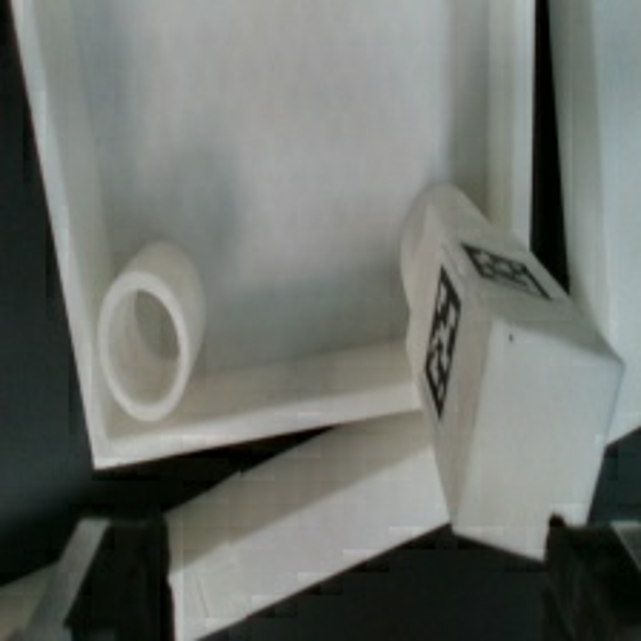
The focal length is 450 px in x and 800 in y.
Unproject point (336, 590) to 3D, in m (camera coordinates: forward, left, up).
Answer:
(0.221, -0.005, -0.076)

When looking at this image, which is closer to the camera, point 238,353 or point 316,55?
point 316,55

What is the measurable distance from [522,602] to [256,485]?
13.4 cm

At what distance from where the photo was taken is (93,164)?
174 millimetres

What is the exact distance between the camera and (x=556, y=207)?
184 mm

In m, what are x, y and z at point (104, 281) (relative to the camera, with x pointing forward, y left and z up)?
(0.176, 0.085, 0.007)

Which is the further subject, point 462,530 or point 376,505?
point 376,505

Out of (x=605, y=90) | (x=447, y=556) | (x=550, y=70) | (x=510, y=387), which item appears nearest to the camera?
(x=510, y=387)

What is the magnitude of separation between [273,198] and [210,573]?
90 mm

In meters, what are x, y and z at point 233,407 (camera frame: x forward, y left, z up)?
(0.175, 0.036, -0.020)

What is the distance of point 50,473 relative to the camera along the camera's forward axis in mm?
207

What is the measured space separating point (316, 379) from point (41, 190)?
118 millimetres

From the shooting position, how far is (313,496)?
185mm

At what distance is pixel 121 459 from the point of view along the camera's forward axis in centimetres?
17.2

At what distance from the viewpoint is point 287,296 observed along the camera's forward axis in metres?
0.189

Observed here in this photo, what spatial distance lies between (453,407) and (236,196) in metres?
0.103

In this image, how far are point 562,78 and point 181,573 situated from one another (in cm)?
18.1

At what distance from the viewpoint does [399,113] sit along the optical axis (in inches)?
6.89

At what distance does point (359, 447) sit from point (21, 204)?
149mm

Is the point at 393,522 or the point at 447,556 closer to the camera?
the point at 393,522

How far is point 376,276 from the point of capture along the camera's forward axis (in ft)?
0.617

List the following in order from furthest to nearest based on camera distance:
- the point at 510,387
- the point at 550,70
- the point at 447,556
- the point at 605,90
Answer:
the point at 447,556
the point at 550,70
the point at 605,90
the point at 510,387

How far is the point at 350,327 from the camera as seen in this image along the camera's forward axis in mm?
193
